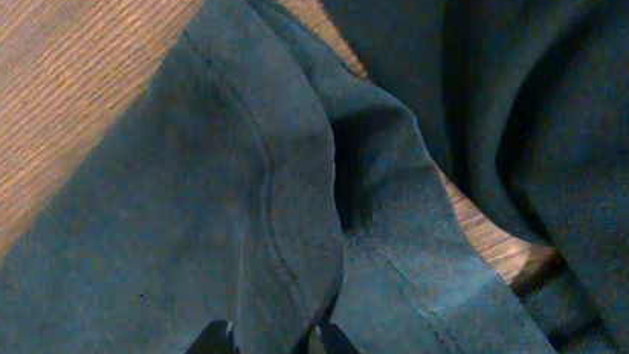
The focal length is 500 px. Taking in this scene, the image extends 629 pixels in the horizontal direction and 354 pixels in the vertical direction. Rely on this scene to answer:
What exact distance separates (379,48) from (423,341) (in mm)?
84

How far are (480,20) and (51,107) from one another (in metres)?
0.150

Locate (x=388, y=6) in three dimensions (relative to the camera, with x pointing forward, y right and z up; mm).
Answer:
(138, 20, 47)

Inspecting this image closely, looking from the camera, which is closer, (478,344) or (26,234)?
(478,344)

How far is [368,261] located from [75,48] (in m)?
0.127

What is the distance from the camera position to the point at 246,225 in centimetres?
15.8

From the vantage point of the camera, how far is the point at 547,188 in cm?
12.7

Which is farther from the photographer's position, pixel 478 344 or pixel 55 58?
pixel 55 58

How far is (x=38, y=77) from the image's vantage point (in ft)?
0.581

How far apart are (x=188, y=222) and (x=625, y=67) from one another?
0.131 meters

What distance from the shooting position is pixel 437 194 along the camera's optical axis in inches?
5.59

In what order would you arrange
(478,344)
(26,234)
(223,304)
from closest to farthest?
1. (478,344)
2. (223,304)
3. (26,234)

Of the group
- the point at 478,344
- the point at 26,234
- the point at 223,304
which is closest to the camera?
the point at 478,344

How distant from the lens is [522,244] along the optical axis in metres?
0.142

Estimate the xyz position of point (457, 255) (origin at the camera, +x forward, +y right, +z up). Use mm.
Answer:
(144, 40, -22)

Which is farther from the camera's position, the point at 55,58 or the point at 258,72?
the point at 55,58

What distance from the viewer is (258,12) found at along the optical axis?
14.7cm

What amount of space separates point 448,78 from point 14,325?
0.191m

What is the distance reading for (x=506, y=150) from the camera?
0.133m

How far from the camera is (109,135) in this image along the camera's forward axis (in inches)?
6.71

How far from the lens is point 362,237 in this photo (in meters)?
0.148

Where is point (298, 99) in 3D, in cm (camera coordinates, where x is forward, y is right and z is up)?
(14.3, -0.5, 2.2)

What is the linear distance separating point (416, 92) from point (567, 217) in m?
0.049
